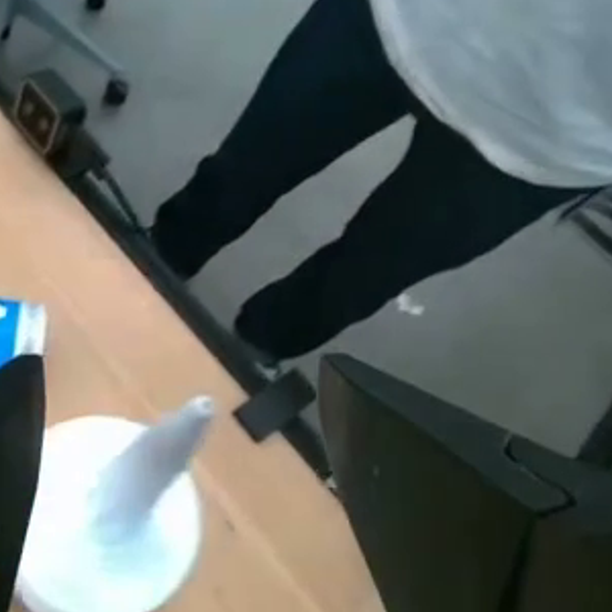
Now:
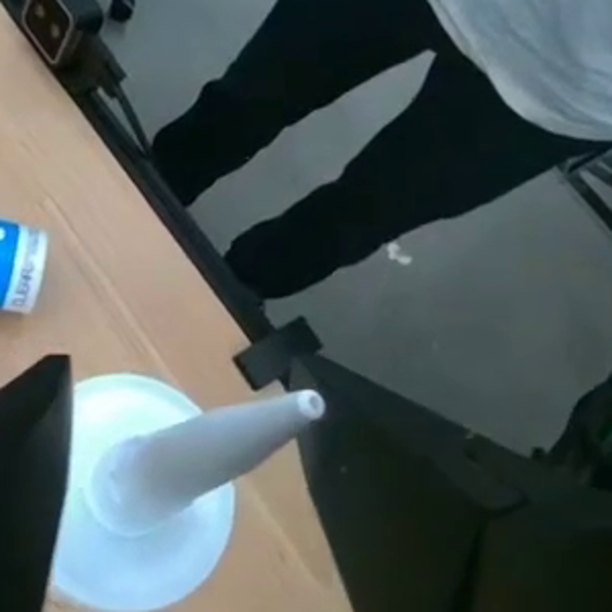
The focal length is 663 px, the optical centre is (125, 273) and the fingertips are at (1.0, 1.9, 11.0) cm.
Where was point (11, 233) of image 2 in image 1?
[12, 310]
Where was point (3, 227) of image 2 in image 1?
[4, 305]
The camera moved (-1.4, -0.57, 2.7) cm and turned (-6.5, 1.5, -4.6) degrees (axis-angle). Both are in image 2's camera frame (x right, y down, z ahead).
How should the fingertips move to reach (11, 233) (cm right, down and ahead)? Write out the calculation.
In image 1: (12, 310)
Lens distortion: small
Corrected for the turn = (12, 310) rotated by (6.5, -1.5, 4.6) degrees = (-6, 225)
Parallax in x = -6 − 11 = -17 px
Pixels from centre = -6 − 125 = -131 px
Depth = (focal length × move right − pixels from centre × move ahead) ÷ parallax = (663 × (-1.4) − (-131) × 2.7) ÷ (-17) = (-928.2 − (-353.7)) ÷ (-17) = -574.5 ÷ (-17) = 33.8 cm
Right of the camera = (x − centre x) × depth ÷ focal length = (11 − 125) × 33.8 ÷ 663 = -5.8 cm
Down from the camera = (y − centre y) × depth ÷ focal length = (233 − 273) × 33.8 ÷ 663 = -2.0 cm
Offset = (right, down, depth) − fingertips = (-5.8, -2.0, 33.8) − (1.0, 1.9, 11.0) = (-6.8, -3.9, 22.8) cm
Between the fingers? no
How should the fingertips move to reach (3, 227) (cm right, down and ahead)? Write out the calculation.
In image 1: (4, 305)
Lens distortion: small
Corrected for the turn = (4, 305) rotated by (6.5, -1.5, 4.6) degrees = (-13, 219)
Parallax in x = -13 − 3 = -16 px
Pixels from centre = -13 − 125 = -138 px
Depth = (focal length × move right − pixels from centre × move ahead) ÷ parallax = (663 × (-1.4) − (-138) × 2.7) ÷ (-16) = (-928.2 − (-372.6)) ÷ (-16) = -555.6 ÷ (-16) = 34.7 cm
Right of the camera = (x − centre x) × depth ÷ focal length = (3 − 125) × 34.7 ÷ 663 = -6.4 cm
Down from the camera = (y − centre y) × depth ÷ focal length = (227 − 273) × 34.7 ÷ 663 = -2.4 cm
Offset = (right, down, depth) − fingertips = (-6.4, -2.4, 34.7) − (1.0, 1.9, 11.0) = (-7.4, -4.3, 23.7) cm
Between the fingers? no
